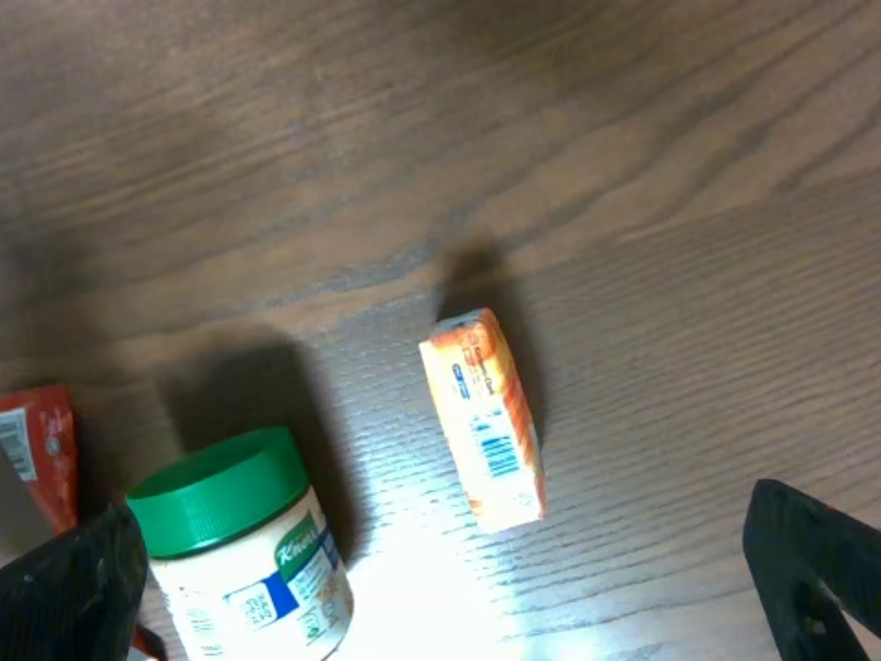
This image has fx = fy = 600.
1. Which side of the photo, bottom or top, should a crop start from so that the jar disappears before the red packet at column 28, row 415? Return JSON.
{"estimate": "bottom"}
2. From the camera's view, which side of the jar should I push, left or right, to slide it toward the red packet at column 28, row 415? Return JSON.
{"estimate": "right"}
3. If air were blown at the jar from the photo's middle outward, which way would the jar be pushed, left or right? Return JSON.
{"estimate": "left"}
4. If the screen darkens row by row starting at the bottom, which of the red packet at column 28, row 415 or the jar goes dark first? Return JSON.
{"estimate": "the jar"}
